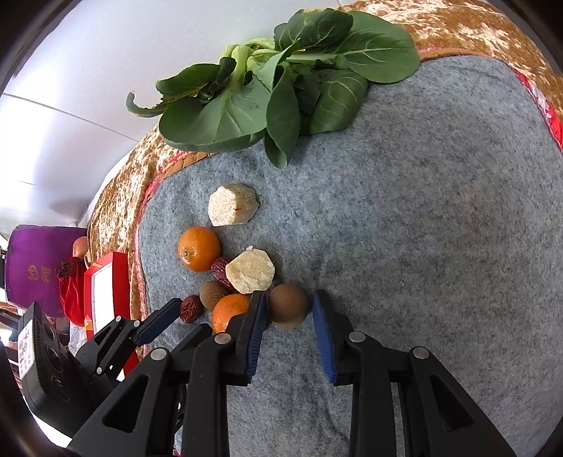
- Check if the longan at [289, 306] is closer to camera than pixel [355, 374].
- nope
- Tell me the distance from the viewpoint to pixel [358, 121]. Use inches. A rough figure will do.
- 4 in
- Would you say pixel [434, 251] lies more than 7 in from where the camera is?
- nope
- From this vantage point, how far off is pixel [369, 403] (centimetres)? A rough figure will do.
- 4 cm
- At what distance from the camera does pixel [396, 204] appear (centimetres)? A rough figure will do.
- 10 cm
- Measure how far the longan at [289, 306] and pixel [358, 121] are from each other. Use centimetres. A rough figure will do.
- 11 cm
